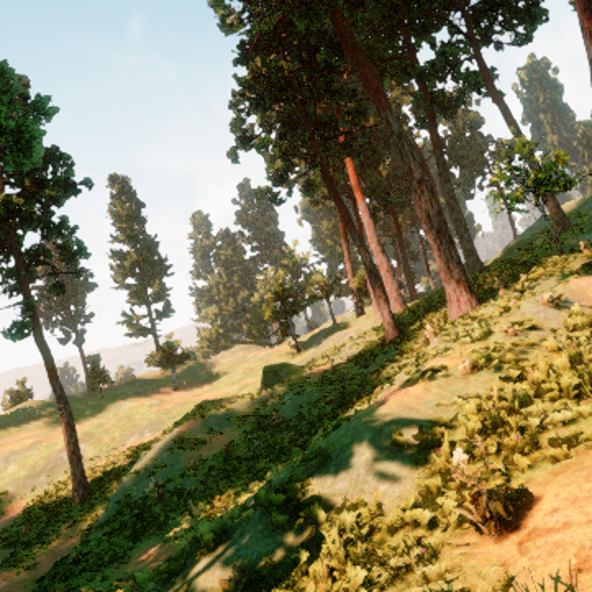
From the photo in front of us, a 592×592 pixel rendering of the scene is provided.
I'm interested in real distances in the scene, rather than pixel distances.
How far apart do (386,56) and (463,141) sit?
39910mm

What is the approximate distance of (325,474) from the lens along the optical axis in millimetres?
7967

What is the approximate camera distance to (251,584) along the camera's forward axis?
22.0 ft

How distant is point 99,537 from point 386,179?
141 feet

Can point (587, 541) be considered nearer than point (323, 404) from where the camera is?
Yes

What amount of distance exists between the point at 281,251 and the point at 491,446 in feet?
236

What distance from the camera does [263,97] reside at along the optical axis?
27.2 metres

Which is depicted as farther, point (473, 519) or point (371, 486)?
point (371, 486)

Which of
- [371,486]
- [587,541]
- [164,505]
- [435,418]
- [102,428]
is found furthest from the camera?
[102,428]

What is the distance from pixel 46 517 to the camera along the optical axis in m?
27.3

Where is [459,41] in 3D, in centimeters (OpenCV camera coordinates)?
(1346, -2081, 3996)

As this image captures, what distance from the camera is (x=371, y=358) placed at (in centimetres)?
2535

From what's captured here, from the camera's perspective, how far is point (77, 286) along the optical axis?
72100 millimetres

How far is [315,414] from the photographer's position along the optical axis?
21994mm

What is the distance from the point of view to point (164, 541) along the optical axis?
16.8 m

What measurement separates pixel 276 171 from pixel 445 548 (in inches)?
926

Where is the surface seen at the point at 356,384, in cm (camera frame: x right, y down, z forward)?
(271, 368, 2316)

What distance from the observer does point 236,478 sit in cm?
1912

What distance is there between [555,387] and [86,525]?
22.6 meters

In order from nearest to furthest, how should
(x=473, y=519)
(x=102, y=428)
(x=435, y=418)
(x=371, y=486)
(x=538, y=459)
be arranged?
1. (x=473, y=519)
2. (x=538, y=459)
3. (x=371, y=486)
4. (x=435, y=418)
5. (x=102, y=428)

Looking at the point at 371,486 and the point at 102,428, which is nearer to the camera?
the point at 371,486

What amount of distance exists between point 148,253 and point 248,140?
36.9 meters

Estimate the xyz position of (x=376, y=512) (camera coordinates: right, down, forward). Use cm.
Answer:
(101, 259, 673)
